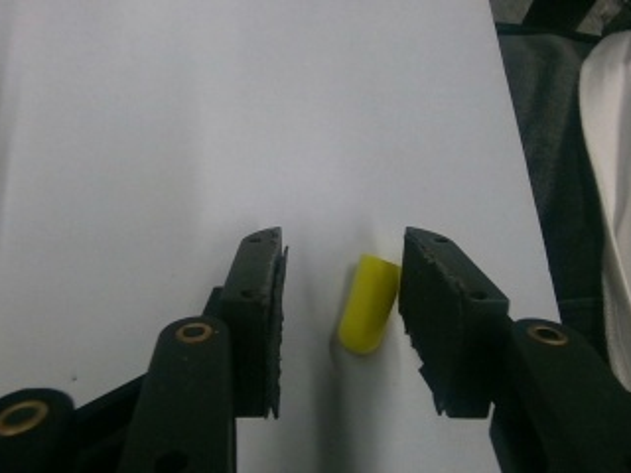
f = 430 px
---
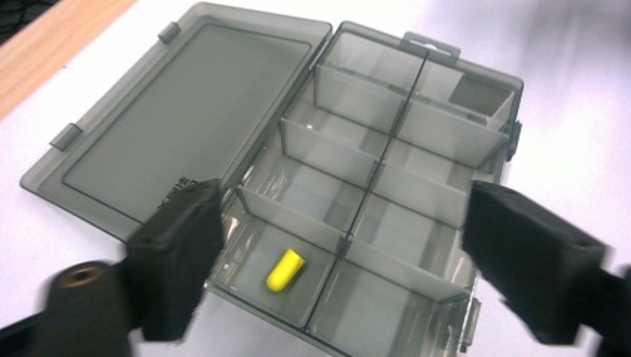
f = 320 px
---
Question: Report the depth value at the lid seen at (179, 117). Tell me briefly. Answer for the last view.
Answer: That's 0.239 meters.

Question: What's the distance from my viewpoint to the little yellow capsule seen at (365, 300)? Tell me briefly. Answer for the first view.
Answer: Around 0.114 meters.

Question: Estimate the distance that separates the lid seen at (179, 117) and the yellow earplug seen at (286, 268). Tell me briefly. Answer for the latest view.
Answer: 0.140 meters or so.

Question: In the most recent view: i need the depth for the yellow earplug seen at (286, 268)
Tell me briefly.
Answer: 0.182 meters.

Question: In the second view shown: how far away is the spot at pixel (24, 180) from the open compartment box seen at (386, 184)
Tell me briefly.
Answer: About 0.234 meters.

